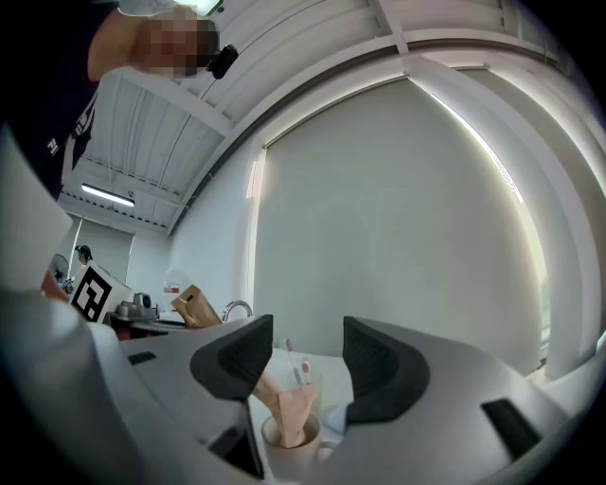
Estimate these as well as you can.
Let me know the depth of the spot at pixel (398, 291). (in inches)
I'd estimate 20.3 inches.
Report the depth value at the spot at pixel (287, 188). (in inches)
40.8 inches.
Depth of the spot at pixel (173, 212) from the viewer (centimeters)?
It's roughly 275.2 centimeters from the lens.
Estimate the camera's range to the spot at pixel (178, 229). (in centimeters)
Roughly 288.3 centimeters.
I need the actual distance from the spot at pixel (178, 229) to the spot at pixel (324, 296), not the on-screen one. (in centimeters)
Around 395.6 centimeters.
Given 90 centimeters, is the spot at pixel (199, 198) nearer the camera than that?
Nope.
